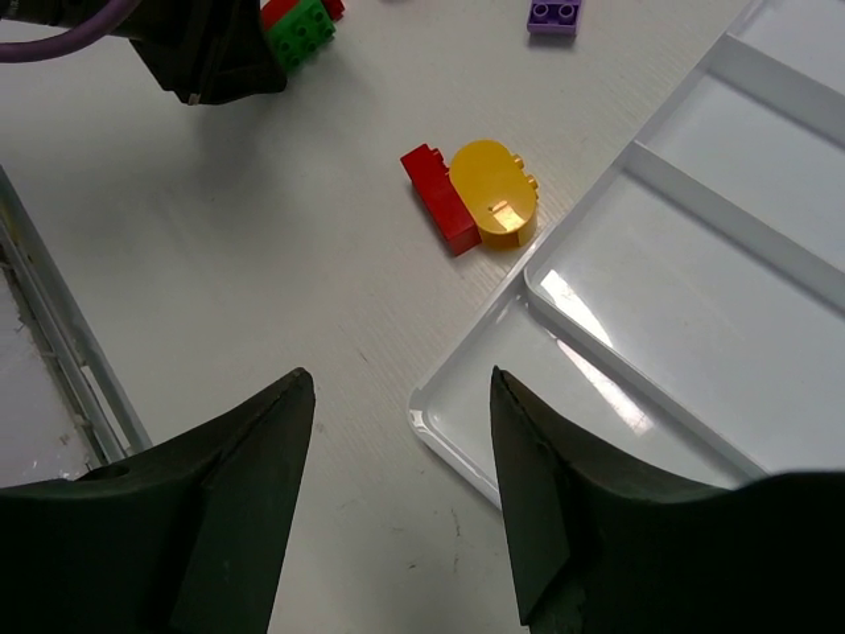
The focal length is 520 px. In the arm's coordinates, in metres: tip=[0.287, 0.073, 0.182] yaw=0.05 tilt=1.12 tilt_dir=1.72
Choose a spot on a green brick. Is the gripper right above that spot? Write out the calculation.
Green brick: pixel (306, 27)
Spot straight below the gripper: (469, 413)
Offset right in the picture ≈ -0.108 m
Offset up in the picture ≈ 0.269 m
Picture right, in the arm's axes = (cos(yaw), sin(yaw)) = (cos(0.05), sin(0.05)) = (0.999, 0.050)
Picture up, in the arm's axes = (-sin(yaw), cos(yaw)) = (-0.050, 0.999)
Move = offset right × picture right + offset up × picture up = -0.108 × (0.999, 0.050) + 0.269 × (-0.050, 0.999) = (-0.121, 0.263) m
New position = tip + move = (0.287, 0.073) + (-0.121, 0.263) = (0.166, 0.336) m
Distance to move = √((-0.121)² + 0.263²) = 0.289 m
Lined up (within 0.02 m)? 0.289 ≥ 0.02, so no
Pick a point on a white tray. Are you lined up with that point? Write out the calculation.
White tray: pixel (691, 280)
Spot straight below the gripper: (469, 413)
Offset right in the picture ≈ 0.130 m
Offset up in the picture ≈ 0.074 m
Picture right, in the arm's axes = (cos(yaw), sin(yaw)) = (cos(0.05), sin(0.05)) = (0.999, 0.050)
Picture up, in the arm's axes = (-sin(yaw), cos(yaw)) = (-0.050, 0.999)
Move = offset right × picture right + offset up × picture up = 0.130 × (0.999, 0.050) + 0.074 × (-0.050, 0.999) = (0.126, 0.080) m
New position = tip + move = (0.287, 0.073) + (0.126, 0.080) = (0.413, 0.153) m
Distance to move = √(0.126² + 0.080²) = 0.149 m
Lined up (within 0.02 m)? 0.149 ≥ 0.02, so no
